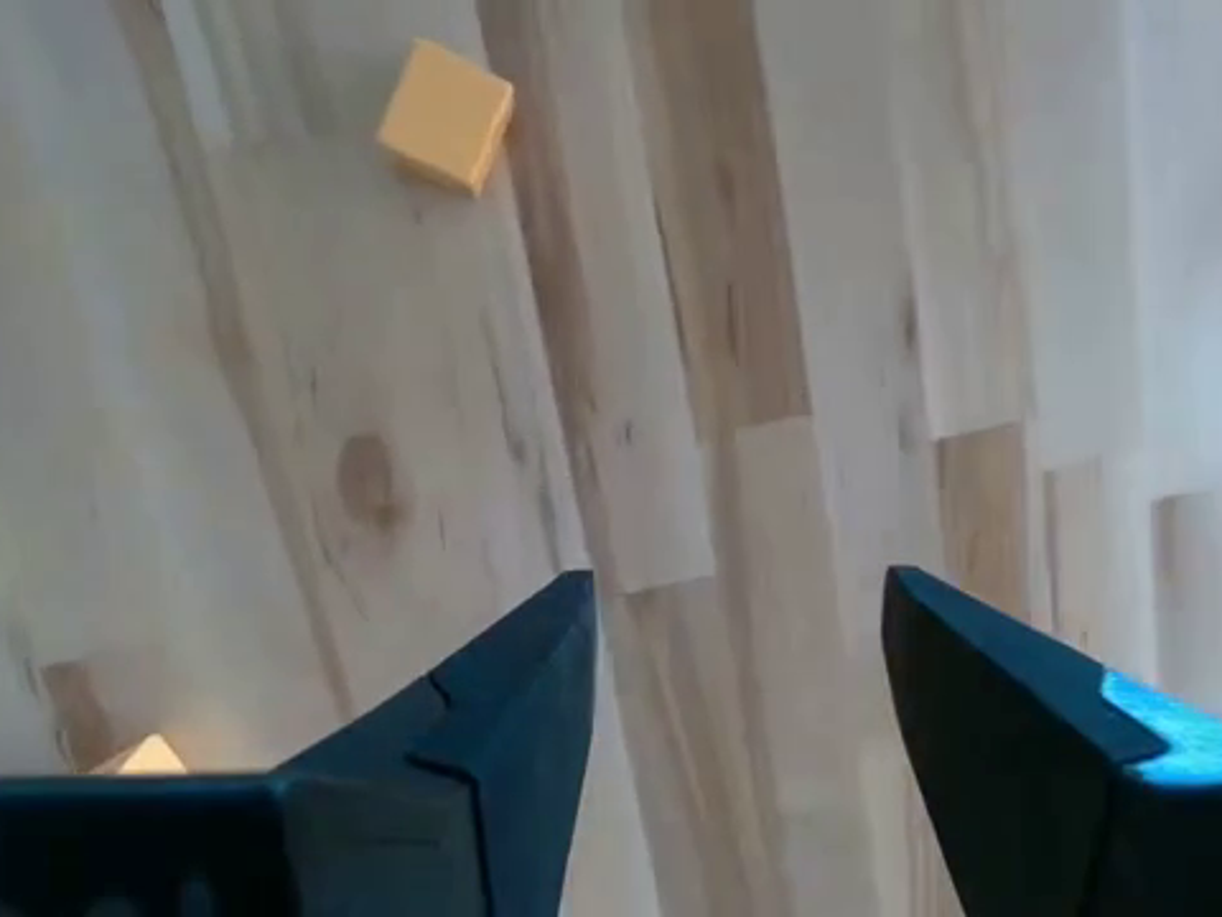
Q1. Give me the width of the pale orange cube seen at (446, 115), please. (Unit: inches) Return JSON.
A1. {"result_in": 1.2}

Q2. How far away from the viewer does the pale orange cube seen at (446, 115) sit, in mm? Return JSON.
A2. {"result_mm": 228}

